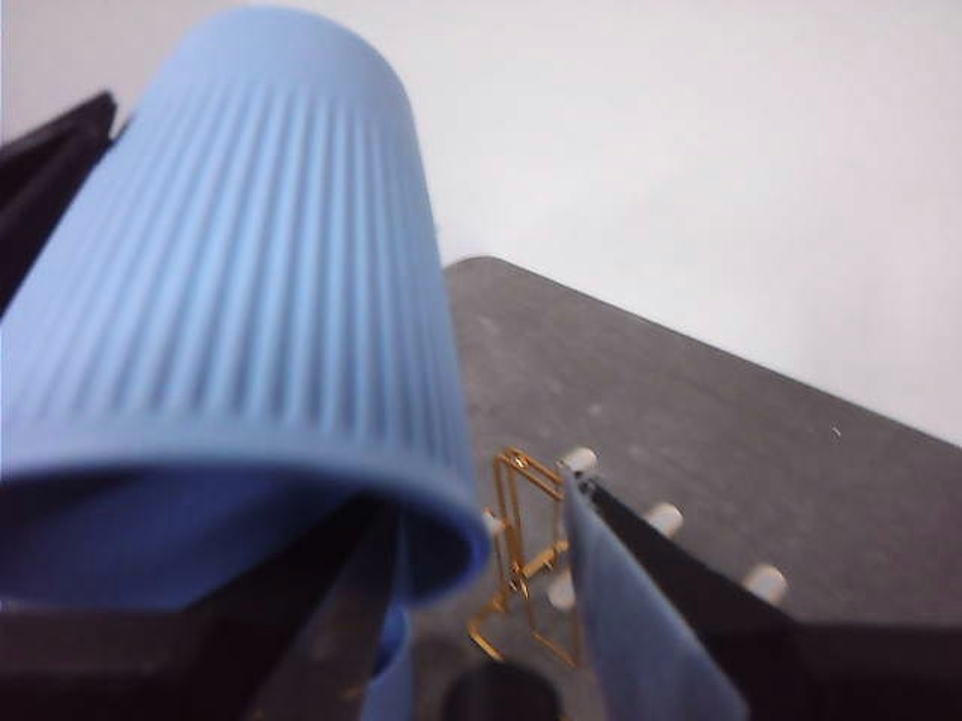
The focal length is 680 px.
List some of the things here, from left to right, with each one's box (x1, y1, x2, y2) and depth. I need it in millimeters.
blue cup: [361, 607, 413, 721], 470 mm
gold wire rack: [467, 448, 580, 667], 619 mm

